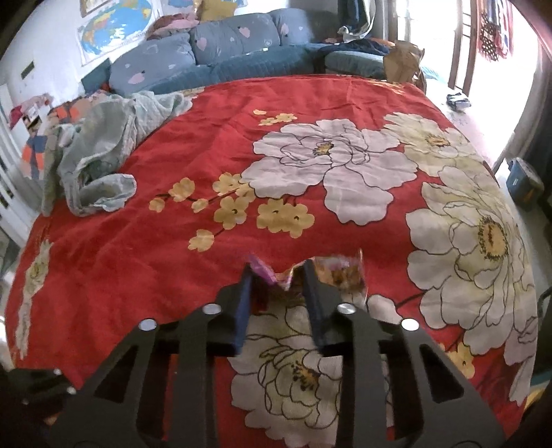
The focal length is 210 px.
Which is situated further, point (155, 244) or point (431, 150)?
point (431, 150)

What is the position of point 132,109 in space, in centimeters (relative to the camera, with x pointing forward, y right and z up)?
(24.1, -22.1, 16.9)

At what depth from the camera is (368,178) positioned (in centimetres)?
16.7

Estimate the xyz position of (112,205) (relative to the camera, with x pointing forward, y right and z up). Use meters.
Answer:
(0.194, -0.190, 0.015)

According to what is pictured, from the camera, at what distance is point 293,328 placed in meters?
0.11

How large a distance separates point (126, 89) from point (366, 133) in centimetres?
242.0

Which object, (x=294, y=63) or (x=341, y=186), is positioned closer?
(x=341, y=186)

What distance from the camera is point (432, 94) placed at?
2.331 feet

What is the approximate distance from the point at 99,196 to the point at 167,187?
0.13m

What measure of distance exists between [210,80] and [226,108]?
150.5 cm

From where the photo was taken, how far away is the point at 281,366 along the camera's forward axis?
96 millimetres

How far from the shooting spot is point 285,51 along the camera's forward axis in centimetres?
151.1

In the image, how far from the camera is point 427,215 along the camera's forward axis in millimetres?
134

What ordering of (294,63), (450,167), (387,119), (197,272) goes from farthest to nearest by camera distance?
(294,63) → (387,119) → (450,167) → (197,272)

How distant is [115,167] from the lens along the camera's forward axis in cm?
23.7

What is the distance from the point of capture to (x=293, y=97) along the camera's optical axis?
12.32 inches

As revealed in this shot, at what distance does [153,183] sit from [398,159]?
0.26 m

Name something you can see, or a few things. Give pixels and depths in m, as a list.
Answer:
- brown paper bag [402,62]: 0.514 m
- blue sofa [220,51]: 1.676 m
